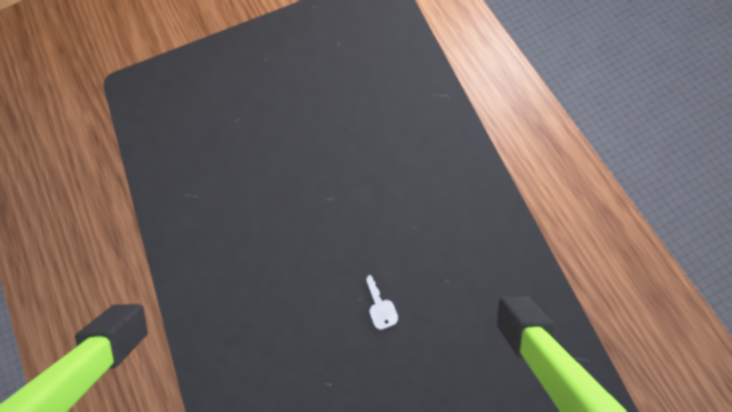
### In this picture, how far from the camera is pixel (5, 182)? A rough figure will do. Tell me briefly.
Estimated at 40 centimetres.

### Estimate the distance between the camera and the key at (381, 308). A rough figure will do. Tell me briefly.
Close to 34 centimetres.

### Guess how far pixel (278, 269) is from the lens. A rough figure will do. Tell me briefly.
Around 36 centimetres.

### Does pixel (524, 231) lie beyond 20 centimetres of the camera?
yep

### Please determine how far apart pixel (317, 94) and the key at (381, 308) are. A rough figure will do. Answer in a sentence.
It's about 24 centimetres.

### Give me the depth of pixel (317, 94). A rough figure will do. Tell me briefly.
40 centimetres, roughly.

